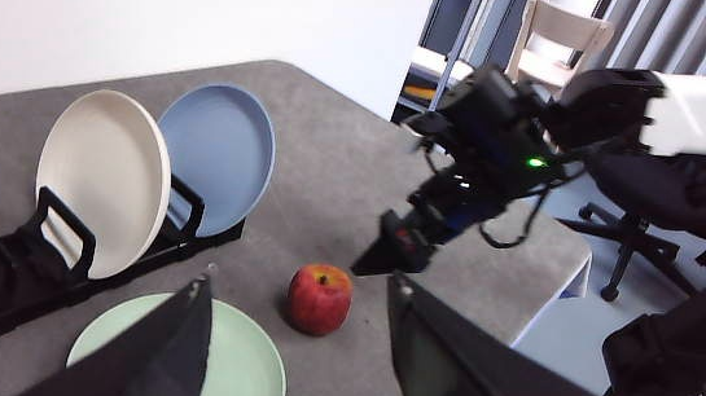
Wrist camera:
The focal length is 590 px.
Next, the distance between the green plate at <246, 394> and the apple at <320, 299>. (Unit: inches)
It's about 4.8 in.
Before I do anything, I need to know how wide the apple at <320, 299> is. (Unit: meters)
roughly 0.071 m
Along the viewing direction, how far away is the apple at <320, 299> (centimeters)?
Somewhere near 62.7 cm.
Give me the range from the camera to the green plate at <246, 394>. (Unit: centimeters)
Close to 56.8 cm.
